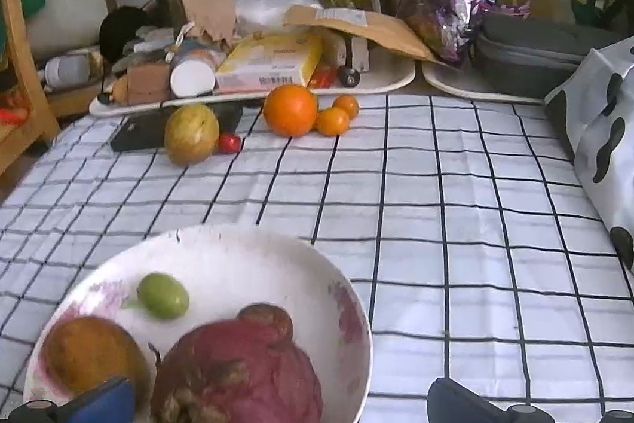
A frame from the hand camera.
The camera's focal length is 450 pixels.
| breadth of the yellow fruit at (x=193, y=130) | 5.2 centimetres. |
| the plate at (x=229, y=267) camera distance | 29.6 centimetres. |
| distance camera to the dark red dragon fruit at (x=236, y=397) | 16.0 centimetres. |
